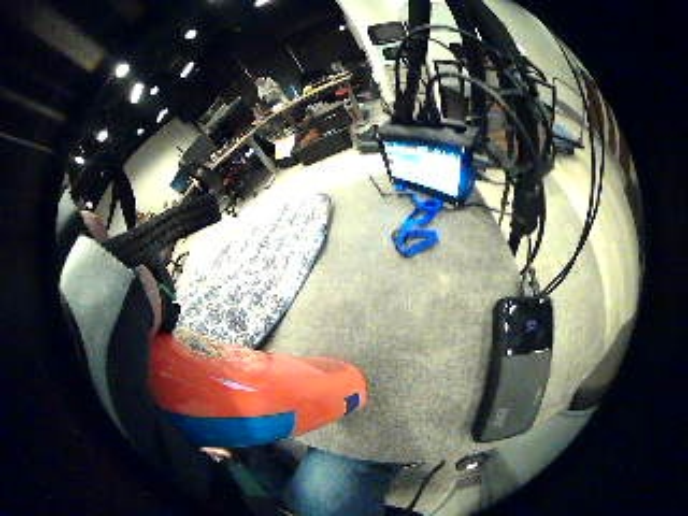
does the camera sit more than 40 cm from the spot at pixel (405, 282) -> Nope.
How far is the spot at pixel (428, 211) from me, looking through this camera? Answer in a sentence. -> From where the picture was taken, the spot at pixel (428, 211) is about 20.4 cm away.
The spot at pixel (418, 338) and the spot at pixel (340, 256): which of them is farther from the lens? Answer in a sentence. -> Between the spot at pixel (418, 338) and the spot at pixel (340, 256), the more distant from the lens is the spot at pixel (340, 256).
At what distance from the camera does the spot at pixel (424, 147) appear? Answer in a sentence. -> From where the picture was taken, the spot at pixel (424, 147) is about 15.9 cm away.
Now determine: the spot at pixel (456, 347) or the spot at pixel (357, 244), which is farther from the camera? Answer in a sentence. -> Of the spot at pixel (456, 347) and the spot at pixel (357, 244), the more remote from the camera is the spot at pixel (357, 244).
